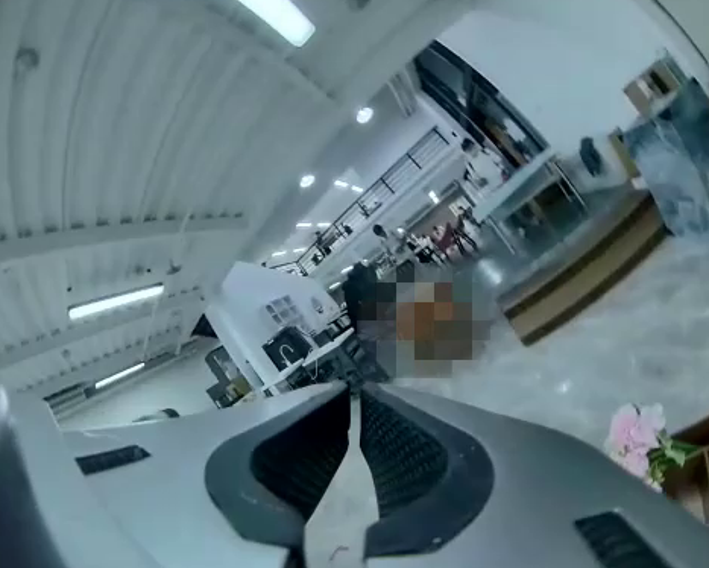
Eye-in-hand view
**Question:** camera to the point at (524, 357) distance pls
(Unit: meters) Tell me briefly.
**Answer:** Depth: 1.38 m.

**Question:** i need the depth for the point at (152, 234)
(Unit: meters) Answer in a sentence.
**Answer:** The point at (152, 234) sits about 1.81 m away.

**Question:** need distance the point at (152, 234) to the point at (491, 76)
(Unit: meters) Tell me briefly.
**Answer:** Roughly 4.69 m.

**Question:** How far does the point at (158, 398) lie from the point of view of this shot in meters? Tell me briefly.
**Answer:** Estimated at 3.96 m.

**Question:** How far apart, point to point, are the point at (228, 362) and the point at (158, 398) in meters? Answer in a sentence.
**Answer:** I get 1.98 m.

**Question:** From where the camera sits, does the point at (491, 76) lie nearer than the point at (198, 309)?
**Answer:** Yes.

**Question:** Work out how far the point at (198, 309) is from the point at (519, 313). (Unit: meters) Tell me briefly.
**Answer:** 5.07 m or so.

